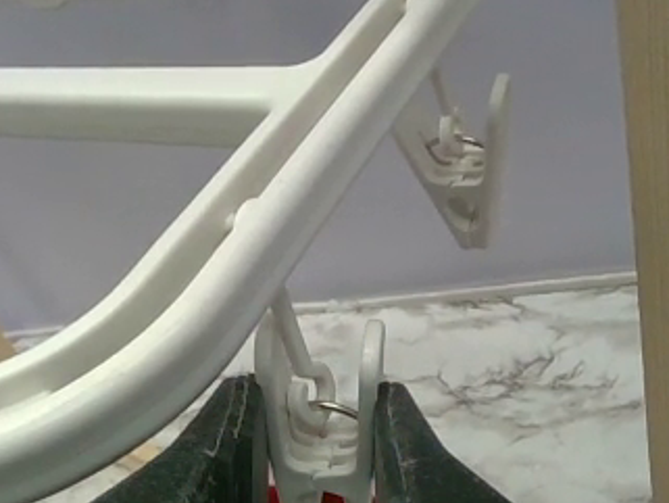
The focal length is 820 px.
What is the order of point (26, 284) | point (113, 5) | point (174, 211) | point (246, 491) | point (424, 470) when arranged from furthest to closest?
point (26, 284)
point (174, 211)
point (113, 5)
point (246, 491)
point (424, 470)

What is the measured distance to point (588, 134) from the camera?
25.07 inches

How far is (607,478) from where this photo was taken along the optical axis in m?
0.570

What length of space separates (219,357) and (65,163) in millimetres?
688

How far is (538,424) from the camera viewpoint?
24.47 inches

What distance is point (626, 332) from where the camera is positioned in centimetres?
66.3

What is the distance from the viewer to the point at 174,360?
0.346ft

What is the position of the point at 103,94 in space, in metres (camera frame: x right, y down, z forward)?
(-0.049, -0.033, 0.176)

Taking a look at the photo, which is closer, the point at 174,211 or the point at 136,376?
the point at 136,376

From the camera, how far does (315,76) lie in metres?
0.146

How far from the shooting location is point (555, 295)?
71.7cm

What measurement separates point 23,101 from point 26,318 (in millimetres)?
789

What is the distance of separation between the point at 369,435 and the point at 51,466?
0.056 m

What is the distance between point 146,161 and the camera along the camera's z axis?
73.4cm

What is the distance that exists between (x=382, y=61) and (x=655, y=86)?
0.060m

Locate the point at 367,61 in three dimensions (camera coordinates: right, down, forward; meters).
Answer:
(0.006, -0.035, 0.152)

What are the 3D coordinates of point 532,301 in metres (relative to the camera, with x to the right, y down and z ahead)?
(0.176, 0.045, 0.720)

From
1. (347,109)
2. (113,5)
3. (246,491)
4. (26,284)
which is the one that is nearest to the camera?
(246,491)

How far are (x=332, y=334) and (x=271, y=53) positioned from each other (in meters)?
0.272

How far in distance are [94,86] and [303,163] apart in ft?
0.230

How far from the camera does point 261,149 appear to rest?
0.437 feet

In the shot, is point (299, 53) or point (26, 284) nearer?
point (299, 53)

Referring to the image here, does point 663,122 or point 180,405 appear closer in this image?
point 180,405
